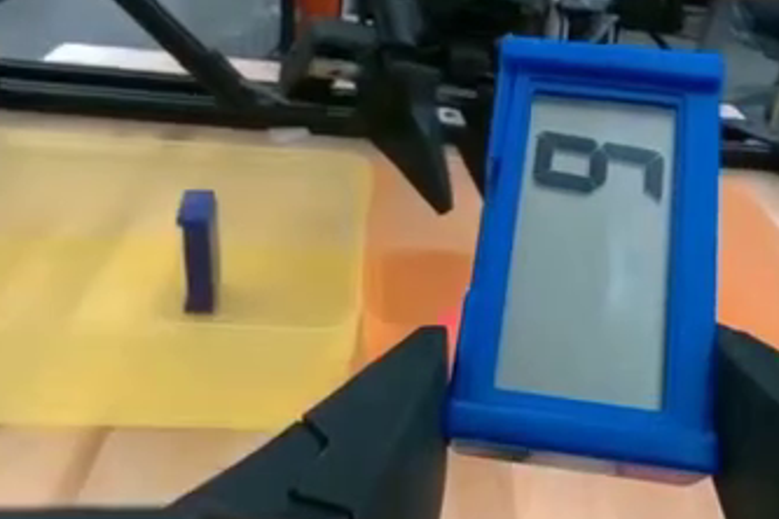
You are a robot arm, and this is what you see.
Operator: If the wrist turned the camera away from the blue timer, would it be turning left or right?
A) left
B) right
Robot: A
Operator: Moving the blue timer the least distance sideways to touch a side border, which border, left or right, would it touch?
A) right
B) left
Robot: A
